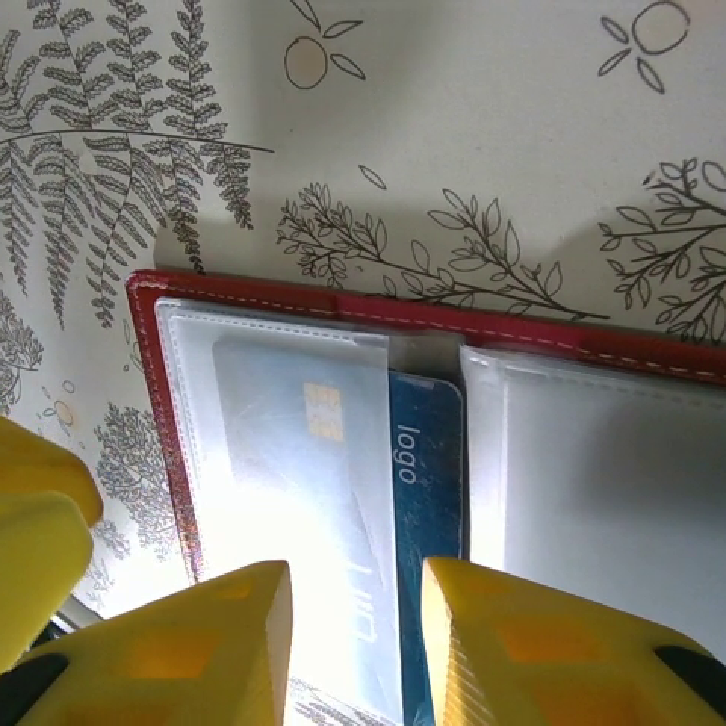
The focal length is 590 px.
distance left right from fingers to the blue card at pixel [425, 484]? Answer in a sentence.
In the left-right direction, the blue card is displaced from the claw by 1.2 cm to the right.
vertical distance from gripper axis to the blue card (end-effector frame)? Answer in a sentence.
The up/down offset of the blue card from the tool axis, in the tool frame, is 0.7 cm up.
